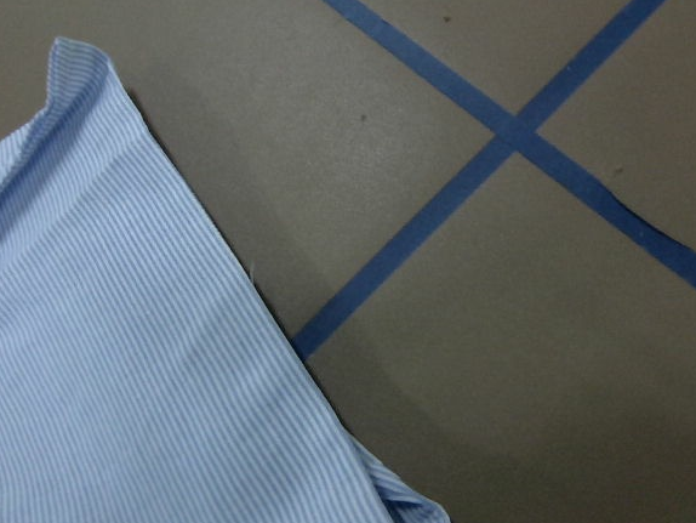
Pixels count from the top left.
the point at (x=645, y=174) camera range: 19.6 cm.
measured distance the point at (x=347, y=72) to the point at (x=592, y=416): 16.4 cm.
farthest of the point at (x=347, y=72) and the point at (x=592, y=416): The point at (x=347, y=72).
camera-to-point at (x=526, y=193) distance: 20.5 cm.
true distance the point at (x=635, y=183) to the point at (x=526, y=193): 3.7 cm.
